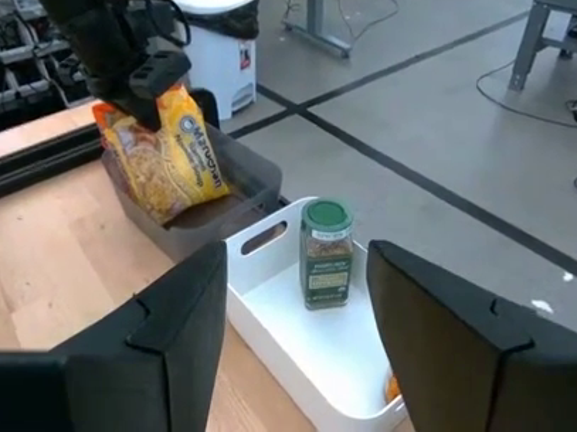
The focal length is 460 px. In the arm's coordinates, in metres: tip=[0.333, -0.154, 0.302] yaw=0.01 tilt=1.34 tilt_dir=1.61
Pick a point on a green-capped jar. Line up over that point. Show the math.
Green-capped jar: pixel (325, 258)
Spot straight below the gripper: below the picture
Error right in the picture ≈ 0.033 m
Error up in the picture ≈ 0.217 m
Picture right, in the arm's axes = (cos(yaw), sin(yaw)) = (cos(0.01), sin(0.01)) = (1.000, 0.010)
Picture up, in the arm's axes = (-sin(yaw), cos(yaw)) = (-0.010, 1.000)
Move = error right * picture right + error up * picture up = 0.033 * (1.000, 0.010) + 0.217 * (-0.010, 1.000) = (0.031, 0.217) m
New position = tip + move = (0.333, -0.154) + (0.031, 0.217) = (0.364, 0.063) m
Length of the move = sqrt(0.031^2 + 0.217^2) = 0.219 m
Lined up already (within 0.02 m)? 0.219 >= 0.02, so no
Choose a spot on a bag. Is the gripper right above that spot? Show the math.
Bag: pixel (170, 153)
Spot straight below the gripper: below the picture
Error right in the picture ≈ -0.124 m
Error up in the picture ≈ 0.377 m
Picture right, in the arm's axes = (cos(yaw), sin(yaw)) = (cos(0.01), sin(0.01)) = (1.000, 0.010)
Picture up, in the arm's axes = (-sin(yaw), cos(yaw)) = (-0.010, 1.000)
Move = error right * picture right + error up * picture up = -0.124 * (1.000, 0.010) + 0.377 * (-0.010, 1.000) = (-0.128, 0.376) m
New position = tip + move = (0.333, -0.154) + (-0.128, 0.376) = (0.205, 0.222) m
Length of the move = sqrt((-0.128)^2 + 0.376^2) = 0.397 m
Lined up (within 0.02 m)? 0.397 >= 0.02, so no
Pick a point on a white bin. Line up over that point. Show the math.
White bin: pixel (295, 322)
Spot straight below the gripper: below the picture
Error right in the picture ≈ 0.004 m
Error up in the picture ≈ 0.208 m
Picture right, in the arm's axes = (cos(yaw), sin(yaw)) = (cos(0.01), sin(0.01)) = (1.000, 0.010)
Picture up, in the arm's axes = (-sin(yaw), cos(yaw)) = (-0.010, 1.000)
Move = error right * picture right + error up * picture up = 0.004 * (1.000, 0.010) + 0.208 * (-0.010, 1.000) = (0.002, 0.208) m
New position = tip + move = (0.333, -0.154) + (0.002, 0.208) = (0.335, 0.054) m
Length of the move = sqrt(0.002^2 + 0.208^2) = 0.208 m
Lined up already (within 0.02 m)? 0.208 >= 0.02, so no
